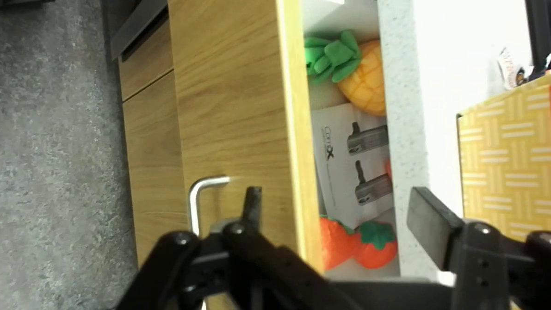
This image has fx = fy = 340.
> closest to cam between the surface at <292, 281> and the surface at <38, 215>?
The surface at <292, 281>.
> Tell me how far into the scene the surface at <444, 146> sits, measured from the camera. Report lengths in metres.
~0.242 m.
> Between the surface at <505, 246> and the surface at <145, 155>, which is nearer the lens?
The surface at <505, 246>.
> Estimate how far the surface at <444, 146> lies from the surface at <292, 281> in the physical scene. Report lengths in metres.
~0.197 m.
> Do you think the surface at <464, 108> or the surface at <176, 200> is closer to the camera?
The surface at <464, 108>.
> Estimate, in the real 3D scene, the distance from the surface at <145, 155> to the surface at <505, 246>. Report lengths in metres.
~0.702 m.
